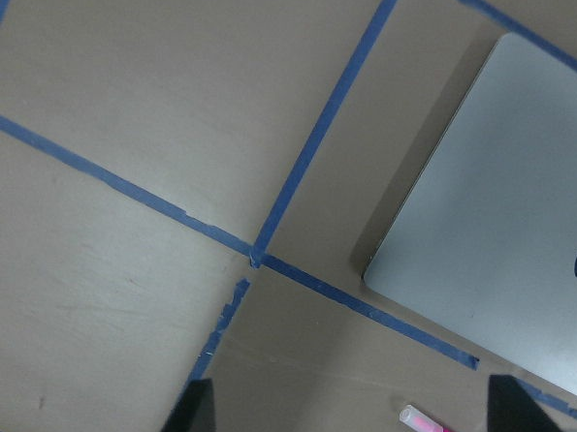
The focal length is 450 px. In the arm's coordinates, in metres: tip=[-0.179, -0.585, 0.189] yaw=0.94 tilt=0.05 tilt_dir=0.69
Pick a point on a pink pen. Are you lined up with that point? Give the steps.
Pink pen: pixel (410, 416)
Where the gripper would land: (318, 266)
Error right in the picture ≈ 0.074 m
Error up in the picture ≈ -0.130 m
Picture right, in the arm's axes = (cos(yaw), sin(yaw)) = (cos(0.94), sin(0.94)) = (0.590, 0.808)
Picture up, in the arm's axes = (-sin(yaw), cos(yaw)) = (-0.808, 0.590)
Move = error right × picture right + error up × picture up = 0.074 × (0.590, 0.808) + (-0.130) × (-0.808, 0.590) = (0.149, -0.017) m
Target = tip + move = (-0.179, -0.585) + (0.149, -0.017) = (-0.030, -0.602) m
Length of the move = √(0.149² + (-0.017)²) = 0.150 m
Lined up (within 0.02 m)? 0.150 ≥ 0.02, so no
